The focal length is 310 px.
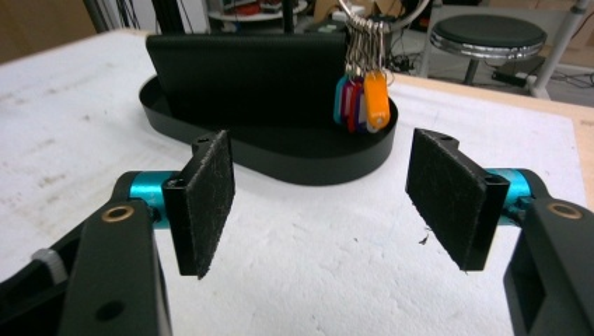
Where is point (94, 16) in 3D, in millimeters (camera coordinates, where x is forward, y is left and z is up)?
(1742, 1166, 875)

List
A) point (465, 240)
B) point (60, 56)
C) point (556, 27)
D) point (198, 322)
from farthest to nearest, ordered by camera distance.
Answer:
1. point (556, 27)
2. point (60, 56)
3. point (198, 322)
4. point (465, 240)

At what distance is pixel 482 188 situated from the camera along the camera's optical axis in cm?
7.4

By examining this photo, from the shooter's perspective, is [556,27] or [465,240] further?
[556,27]

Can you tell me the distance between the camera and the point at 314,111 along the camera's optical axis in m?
0.309

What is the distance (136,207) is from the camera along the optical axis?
0.072m

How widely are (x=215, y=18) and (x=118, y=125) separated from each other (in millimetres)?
2787

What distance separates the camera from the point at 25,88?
1.436 ft

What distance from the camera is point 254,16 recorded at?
2.648 m

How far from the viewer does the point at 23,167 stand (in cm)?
29.4

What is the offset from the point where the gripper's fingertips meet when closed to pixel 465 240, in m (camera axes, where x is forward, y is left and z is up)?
(-0.031, -0.037, -0.013)

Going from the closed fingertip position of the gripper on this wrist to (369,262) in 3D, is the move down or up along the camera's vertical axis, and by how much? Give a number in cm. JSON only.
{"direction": "down", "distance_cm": 5.5}

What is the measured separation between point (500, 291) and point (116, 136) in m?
0.366

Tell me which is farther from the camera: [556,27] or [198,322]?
[556,27]

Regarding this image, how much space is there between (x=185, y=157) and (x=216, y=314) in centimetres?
16.3

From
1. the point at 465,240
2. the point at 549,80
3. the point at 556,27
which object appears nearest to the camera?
the point at 465,240

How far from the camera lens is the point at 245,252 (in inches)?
8.19

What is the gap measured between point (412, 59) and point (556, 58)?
0.749 metres

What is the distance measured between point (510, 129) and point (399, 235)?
195 mm

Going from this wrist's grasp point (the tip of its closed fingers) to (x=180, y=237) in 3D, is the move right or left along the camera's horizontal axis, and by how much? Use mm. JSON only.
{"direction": "left", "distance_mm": 38}

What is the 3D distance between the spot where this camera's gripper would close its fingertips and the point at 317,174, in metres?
0.134

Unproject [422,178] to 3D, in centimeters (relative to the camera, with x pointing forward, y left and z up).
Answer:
(10.3, -4.3, -0.4)

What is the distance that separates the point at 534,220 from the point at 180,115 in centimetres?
33.0

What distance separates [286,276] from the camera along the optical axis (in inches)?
7.59

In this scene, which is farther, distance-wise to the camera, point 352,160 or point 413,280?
point 352,160

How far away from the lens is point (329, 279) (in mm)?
190

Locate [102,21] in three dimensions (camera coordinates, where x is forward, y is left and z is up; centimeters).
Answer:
(179.3, 115.0, 86.7)
